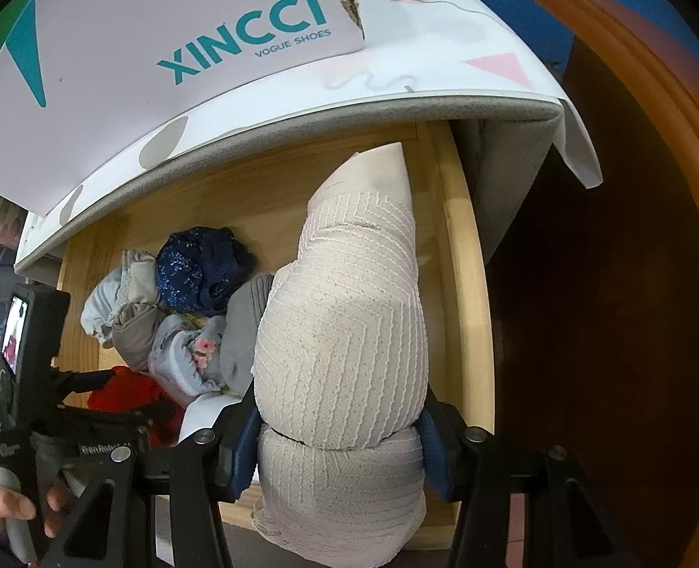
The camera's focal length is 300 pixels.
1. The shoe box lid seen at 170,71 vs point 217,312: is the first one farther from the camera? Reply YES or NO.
NO
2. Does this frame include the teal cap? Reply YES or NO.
NO
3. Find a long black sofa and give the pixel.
no long black sofa visible
